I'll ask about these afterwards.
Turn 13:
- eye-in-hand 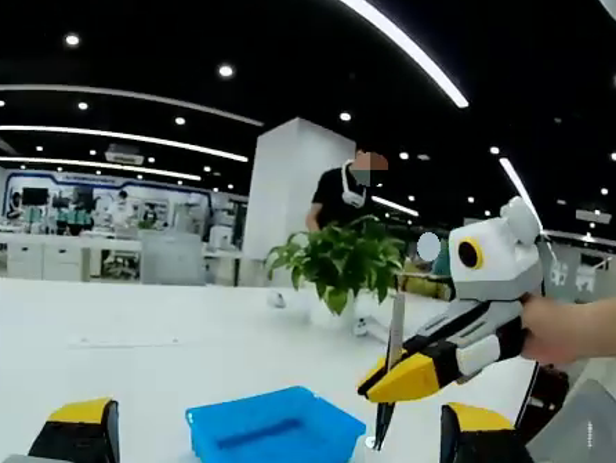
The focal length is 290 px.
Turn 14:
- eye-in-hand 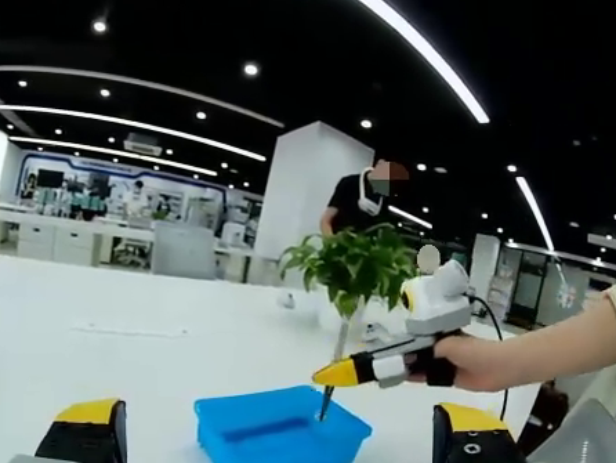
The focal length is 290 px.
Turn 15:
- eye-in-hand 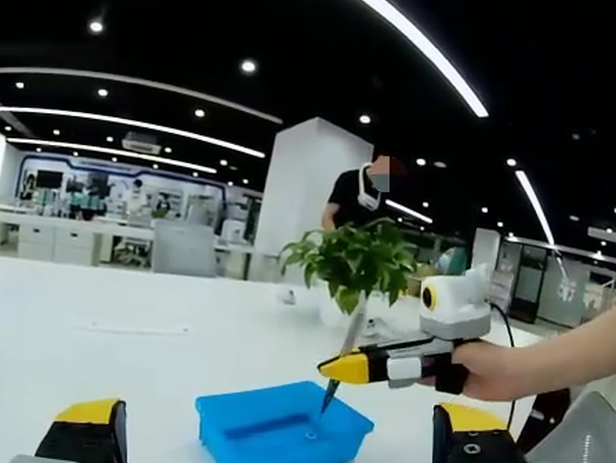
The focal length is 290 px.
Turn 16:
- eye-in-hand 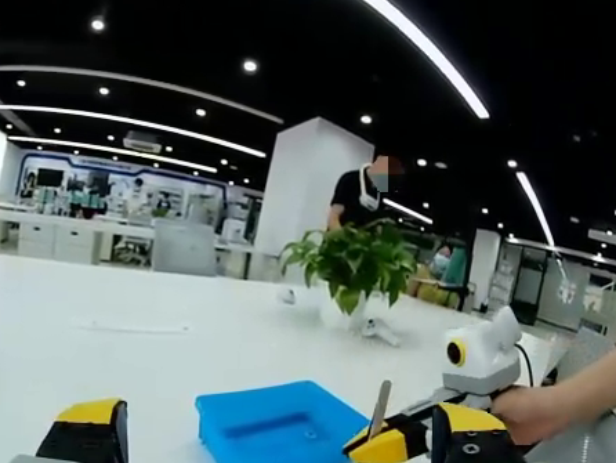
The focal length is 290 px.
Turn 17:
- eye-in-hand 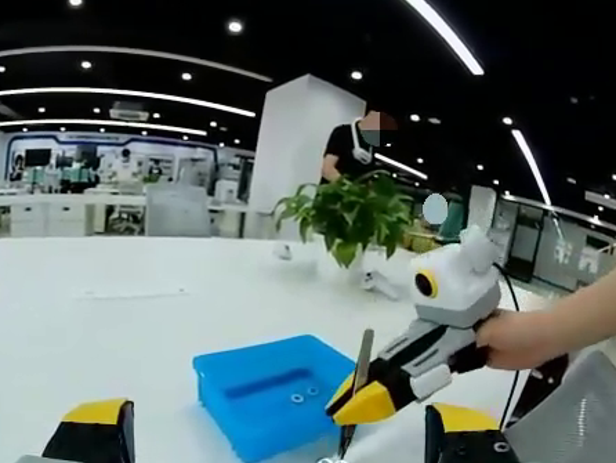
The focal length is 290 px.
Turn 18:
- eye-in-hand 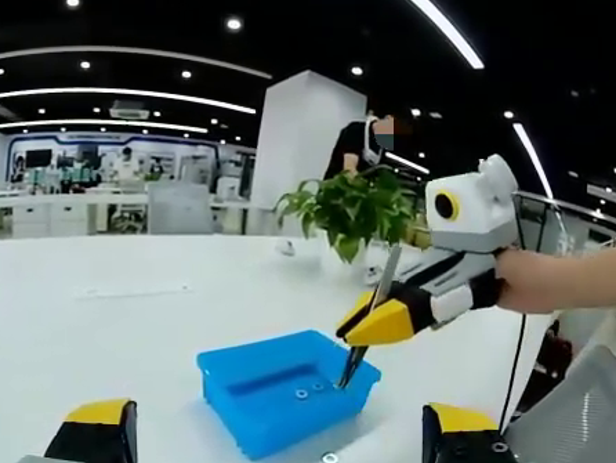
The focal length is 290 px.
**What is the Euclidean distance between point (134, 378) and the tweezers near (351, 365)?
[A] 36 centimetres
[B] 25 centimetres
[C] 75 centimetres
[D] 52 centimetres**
B

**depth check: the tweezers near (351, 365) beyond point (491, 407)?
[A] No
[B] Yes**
A

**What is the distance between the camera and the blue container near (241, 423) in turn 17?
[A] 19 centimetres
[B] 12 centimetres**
A

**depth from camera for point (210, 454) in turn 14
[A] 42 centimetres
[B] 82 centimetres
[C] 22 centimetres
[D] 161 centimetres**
C

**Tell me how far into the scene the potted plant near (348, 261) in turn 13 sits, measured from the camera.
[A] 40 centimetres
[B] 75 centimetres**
B

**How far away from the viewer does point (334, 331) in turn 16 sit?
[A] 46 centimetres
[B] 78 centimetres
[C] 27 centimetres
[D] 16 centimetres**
B

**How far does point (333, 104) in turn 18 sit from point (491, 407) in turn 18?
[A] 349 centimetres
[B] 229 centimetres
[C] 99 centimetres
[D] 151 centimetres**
A

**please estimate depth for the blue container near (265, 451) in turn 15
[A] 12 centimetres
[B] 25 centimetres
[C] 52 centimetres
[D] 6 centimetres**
B

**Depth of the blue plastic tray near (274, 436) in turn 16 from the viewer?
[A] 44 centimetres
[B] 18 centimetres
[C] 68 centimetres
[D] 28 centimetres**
D

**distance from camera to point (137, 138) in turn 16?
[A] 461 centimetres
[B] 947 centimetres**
A

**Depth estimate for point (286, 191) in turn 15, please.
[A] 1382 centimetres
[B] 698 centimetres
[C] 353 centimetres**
C

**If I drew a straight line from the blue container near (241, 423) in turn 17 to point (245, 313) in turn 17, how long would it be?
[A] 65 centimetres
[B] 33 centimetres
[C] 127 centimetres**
B

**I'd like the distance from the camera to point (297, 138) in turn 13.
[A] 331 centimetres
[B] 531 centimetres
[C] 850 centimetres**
A

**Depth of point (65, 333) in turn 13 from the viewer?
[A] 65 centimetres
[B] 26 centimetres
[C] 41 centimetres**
C

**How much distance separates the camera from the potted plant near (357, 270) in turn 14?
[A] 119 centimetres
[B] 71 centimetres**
B

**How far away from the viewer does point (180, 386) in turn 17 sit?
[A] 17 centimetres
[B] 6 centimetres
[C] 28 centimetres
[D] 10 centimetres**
C

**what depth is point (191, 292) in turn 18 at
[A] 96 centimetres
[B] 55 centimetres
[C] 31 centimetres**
B

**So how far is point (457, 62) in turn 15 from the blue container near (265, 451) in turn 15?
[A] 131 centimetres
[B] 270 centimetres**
B

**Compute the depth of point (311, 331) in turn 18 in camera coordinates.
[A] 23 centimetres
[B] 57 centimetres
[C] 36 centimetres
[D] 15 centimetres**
C

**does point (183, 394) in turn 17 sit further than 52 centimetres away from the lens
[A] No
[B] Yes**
A

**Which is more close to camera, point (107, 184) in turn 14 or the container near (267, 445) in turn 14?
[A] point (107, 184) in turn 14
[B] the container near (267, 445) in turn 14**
B

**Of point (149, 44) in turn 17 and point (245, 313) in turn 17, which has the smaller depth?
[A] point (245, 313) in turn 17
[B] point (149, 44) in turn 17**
A

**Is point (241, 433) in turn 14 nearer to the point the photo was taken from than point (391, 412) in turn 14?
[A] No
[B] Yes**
B

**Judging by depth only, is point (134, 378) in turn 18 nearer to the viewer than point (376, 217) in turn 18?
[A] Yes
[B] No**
A

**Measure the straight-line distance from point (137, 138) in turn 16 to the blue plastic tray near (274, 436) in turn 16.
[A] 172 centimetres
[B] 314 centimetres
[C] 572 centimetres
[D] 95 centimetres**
C

